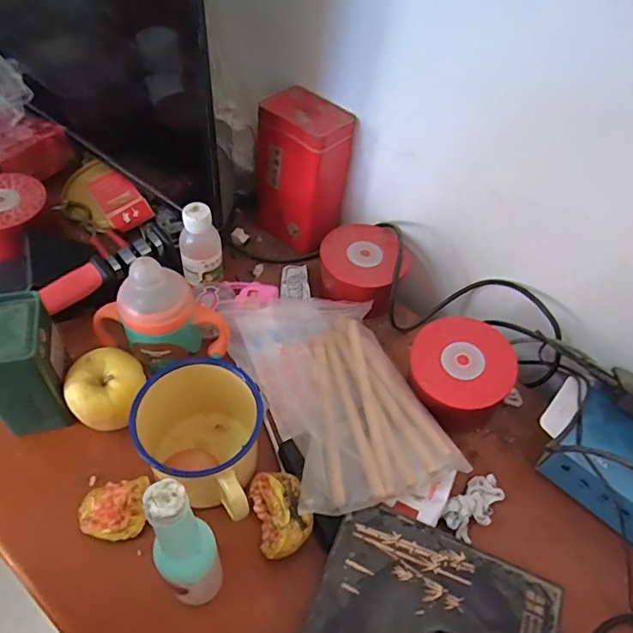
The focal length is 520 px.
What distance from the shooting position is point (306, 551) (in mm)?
455

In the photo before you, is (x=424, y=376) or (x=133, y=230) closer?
(x=424, y=376)

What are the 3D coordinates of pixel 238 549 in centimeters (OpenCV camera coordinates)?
(-6.9, 20.8, 46.1)

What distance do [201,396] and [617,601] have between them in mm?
434

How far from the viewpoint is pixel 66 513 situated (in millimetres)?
470

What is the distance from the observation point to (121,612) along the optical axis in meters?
0.436

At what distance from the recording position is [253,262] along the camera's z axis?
687mm

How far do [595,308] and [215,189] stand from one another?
440 millimetres

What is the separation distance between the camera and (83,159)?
0.769m

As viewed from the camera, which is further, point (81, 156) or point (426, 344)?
point (81, 156)

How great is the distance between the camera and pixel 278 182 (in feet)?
2.167

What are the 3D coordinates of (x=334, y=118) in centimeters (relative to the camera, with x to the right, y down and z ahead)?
(2.1, -23.0, 60.2)

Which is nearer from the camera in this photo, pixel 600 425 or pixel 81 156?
pixel 600 425

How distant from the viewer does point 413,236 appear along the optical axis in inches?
25.36

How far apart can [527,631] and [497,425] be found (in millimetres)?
215

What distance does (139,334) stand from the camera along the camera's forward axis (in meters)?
0.491

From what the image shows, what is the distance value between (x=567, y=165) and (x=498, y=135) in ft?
0.242

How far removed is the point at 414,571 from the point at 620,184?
0.409m

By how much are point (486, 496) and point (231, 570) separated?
0.248m

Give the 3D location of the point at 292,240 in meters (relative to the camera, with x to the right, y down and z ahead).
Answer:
(-0.033, -0.101, 0.692)

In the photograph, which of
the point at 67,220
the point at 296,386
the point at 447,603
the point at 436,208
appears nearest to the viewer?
the point at 447,603

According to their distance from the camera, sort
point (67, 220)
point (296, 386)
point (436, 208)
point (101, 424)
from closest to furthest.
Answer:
point (101, 424)
point (296, 386)
point (436, 208)
point (67, 220)

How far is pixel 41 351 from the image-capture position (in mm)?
454
